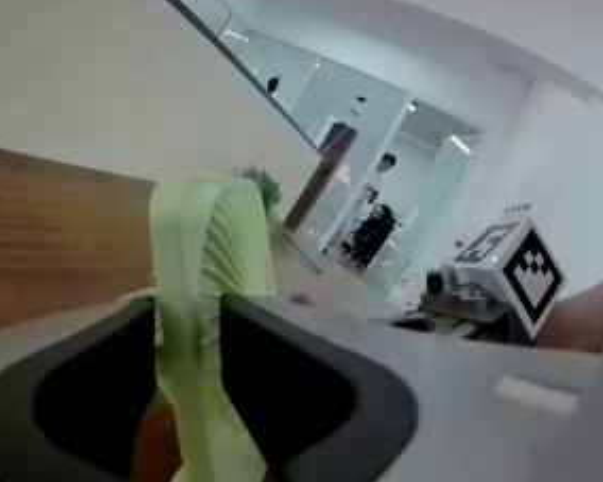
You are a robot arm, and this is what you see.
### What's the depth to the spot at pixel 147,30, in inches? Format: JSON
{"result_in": 11.9}

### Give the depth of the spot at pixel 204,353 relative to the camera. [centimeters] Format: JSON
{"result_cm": 12.7}

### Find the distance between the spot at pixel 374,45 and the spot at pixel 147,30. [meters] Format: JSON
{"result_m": 3.927}

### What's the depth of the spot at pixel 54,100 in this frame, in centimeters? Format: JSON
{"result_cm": 25.4}

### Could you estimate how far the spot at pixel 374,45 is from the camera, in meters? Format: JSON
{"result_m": 3.481}

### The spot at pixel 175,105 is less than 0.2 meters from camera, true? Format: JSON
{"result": false}

